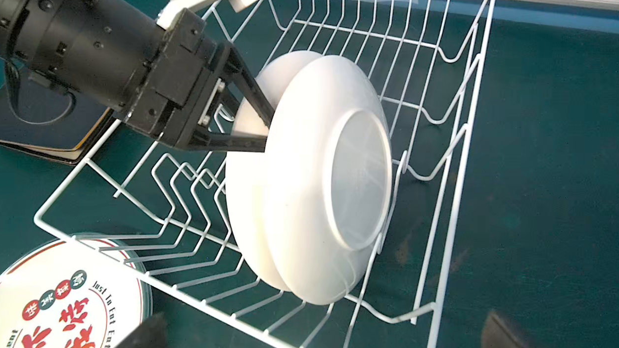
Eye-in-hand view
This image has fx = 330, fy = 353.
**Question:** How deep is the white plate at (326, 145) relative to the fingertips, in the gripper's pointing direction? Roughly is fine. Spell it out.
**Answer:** sixteen centimetres

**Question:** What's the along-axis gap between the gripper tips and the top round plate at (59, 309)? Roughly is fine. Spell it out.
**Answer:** eighteen centimetres

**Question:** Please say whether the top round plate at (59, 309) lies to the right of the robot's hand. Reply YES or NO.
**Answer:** NO

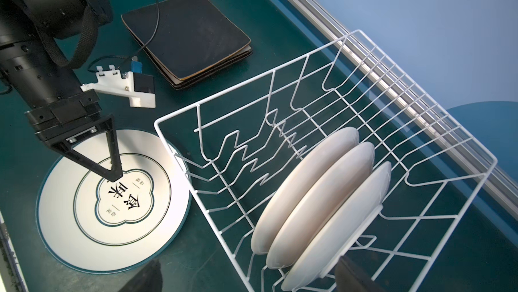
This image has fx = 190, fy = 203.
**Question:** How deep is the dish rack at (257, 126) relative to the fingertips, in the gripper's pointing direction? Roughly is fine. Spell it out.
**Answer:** thirty-two centimetres

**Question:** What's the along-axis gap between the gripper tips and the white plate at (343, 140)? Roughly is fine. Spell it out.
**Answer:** twelve centimetres

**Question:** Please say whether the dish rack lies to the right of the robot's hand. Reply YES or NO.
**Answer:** YES

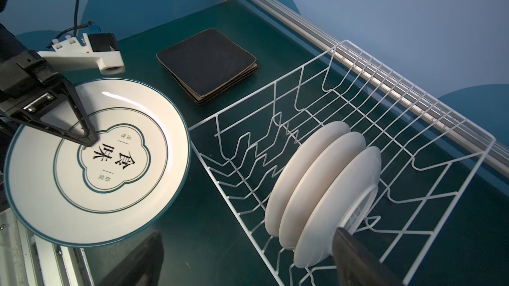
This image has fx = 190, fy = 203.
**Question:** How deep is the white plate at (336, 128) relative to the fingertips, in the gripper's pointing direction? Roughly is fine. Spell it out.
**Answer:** sixteen centimetres

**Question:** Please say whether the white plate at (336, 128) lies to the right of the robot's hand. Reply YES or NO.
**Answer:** YES

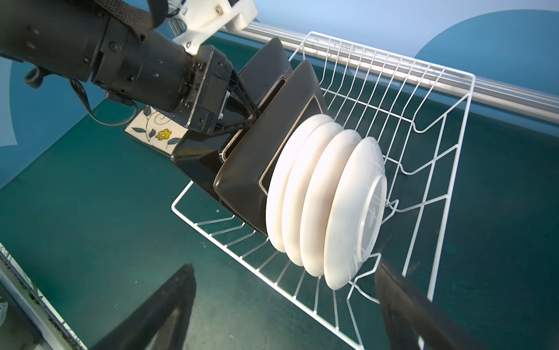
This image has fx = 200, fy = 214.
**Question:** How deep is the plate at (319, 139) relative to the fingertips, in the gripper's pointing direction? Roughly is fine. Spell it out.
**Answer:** sixteen centimetres

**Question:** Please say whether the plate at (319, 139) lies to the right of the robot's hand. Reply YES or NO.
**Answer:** YES

